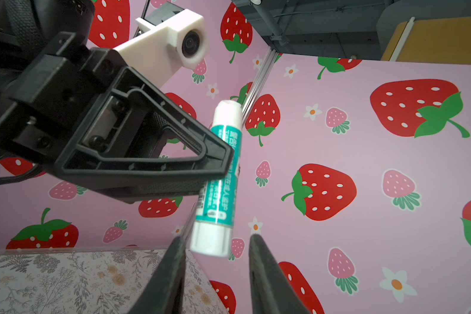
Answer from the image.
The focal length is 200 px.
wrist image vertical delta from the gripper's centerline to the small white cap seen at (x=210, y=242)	Up by 9 mm.
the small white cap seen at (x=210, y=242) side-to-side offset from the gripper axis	Left by 3 mm.
